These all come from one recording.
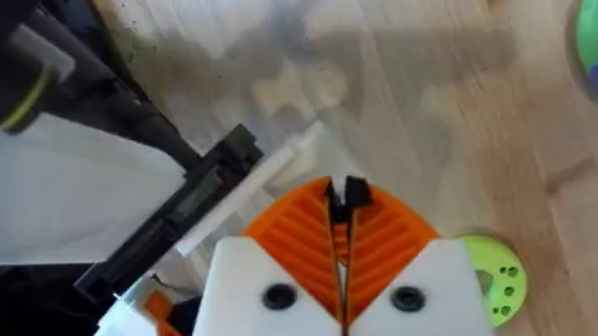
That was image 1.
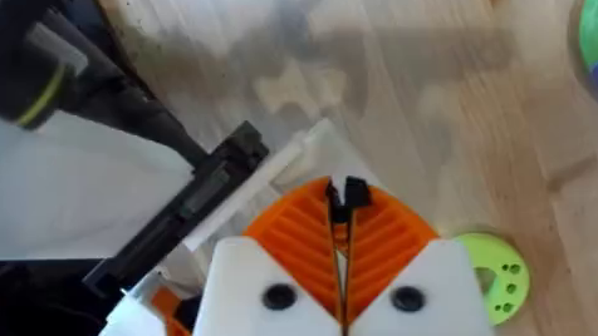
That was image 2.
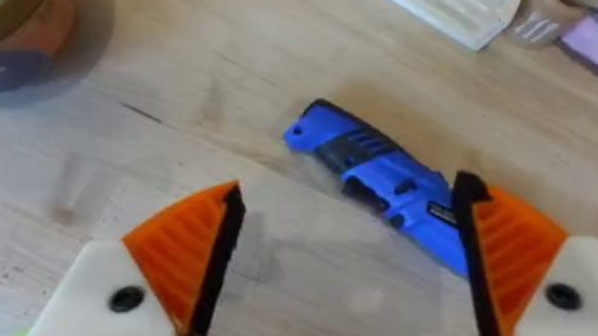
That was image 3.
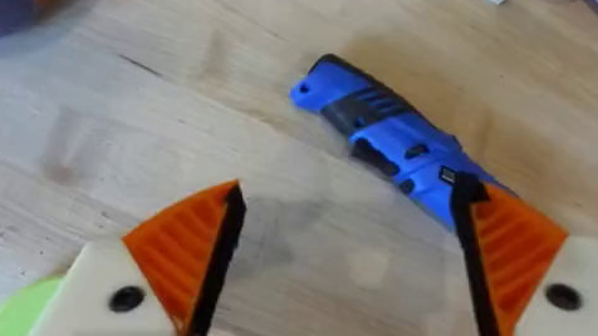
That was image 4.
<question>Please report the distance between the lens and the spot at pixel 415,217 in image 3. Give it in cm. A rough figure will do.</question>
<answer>Around 33 cm.</answer>
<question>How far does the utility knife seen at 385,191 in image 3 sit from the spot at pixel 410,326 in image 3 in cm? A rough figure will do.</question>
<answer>approx 11 cm</answer>
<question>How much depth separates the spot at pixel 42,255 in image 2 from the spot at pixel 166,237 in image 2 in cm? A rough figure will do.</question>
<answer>About 4 cm further away.</answer>
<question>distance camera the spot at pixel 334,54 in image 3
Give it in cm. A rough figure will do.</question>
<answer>Depth: 41 cm.</answer>
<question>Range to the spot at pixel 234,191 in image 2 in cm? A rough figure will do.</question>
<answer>That's 22 cm.</answer>
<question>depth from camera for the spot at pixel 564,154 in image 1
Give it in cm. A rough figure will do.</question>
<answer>Roughly 39 cm.</answer>
